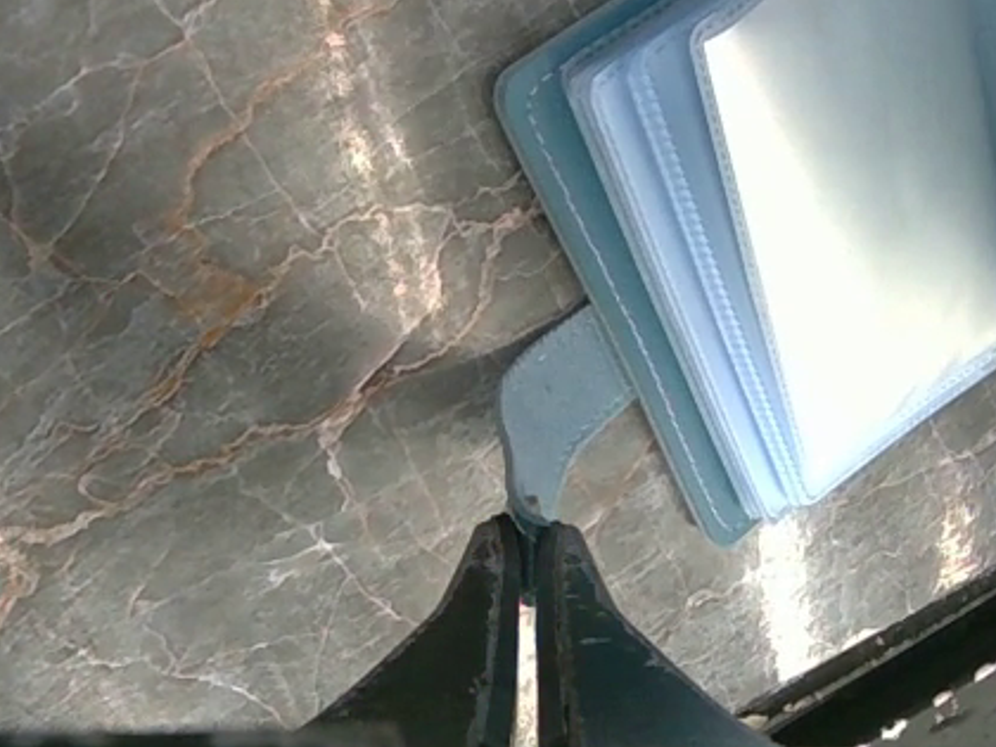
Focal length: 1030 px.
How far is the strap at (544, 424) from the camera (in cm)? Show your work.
Real span ≈ 3.1 cm
Edge pixels: (507, 484), (603, 331)
Span in pixels = √((603 - 507)² + (484 - 331)²) = 181 px
Depth = focal length · real span / span in pixels = 1030 · 3.1 / 181 = 17.6 cm
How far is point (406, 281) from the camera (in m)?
0.157
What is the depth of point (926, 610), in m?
0.263
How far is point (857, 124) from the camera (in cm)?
16.5
